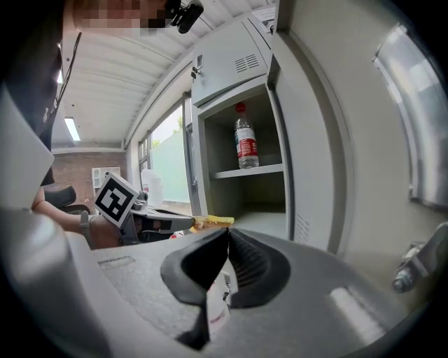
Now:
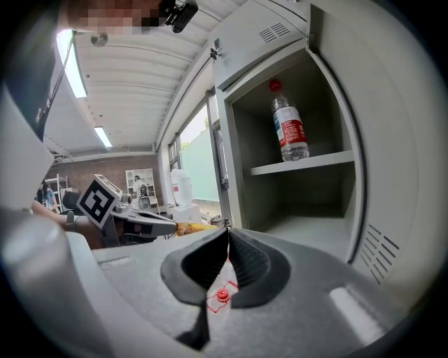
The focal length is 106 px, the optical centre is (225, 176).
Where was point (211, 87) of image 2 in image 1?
[189, 89]
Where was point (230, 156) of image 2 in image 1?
[199, 163]
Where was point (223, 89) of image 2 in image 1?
[198, 106]
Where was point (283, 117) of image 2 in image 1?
[241, 136]
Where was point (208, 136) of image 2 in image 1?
[181, 137]
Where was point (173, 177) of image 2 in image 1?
[143, 177]
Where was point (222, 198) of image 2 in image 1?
[193, 199]
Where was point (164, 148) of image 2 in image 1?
[134, 146]
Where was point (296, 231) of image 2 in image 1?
[253, 222]
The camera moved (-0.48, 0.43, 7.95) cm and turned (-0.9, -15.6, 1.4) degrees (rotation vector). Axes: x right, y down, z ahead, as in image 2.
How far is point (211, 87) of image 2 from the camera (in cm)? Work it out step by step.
Match in image 1: (189, 89)
Lens distortion: too large to triangulate
Estimated depth ≈ 140.5 cm
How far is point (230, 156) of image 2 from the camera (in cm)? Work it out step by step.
Match in image 1: (199, 163)
Lens distortion: small
Without the rotation = (199, 163) rotated by (0.9, 15.6, -1.4) degrees = (228, 162)
Shift in y = 162 - 156 = 6 px, too small to triangulate
Estimated depth ≈ 27.6 cm
